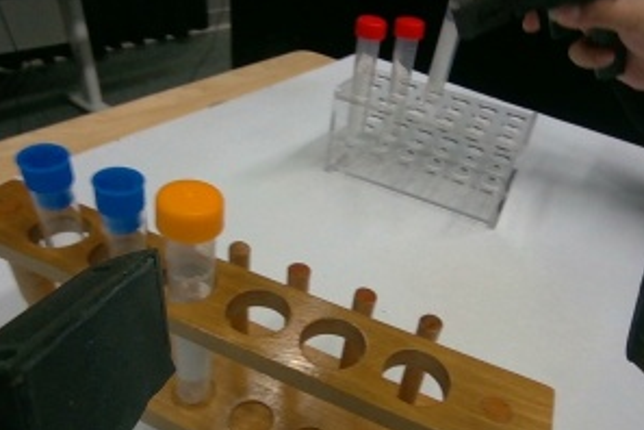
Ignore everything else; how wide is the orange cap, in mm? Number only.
19
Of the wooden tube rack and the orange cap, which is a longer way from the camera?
wooden tube rack
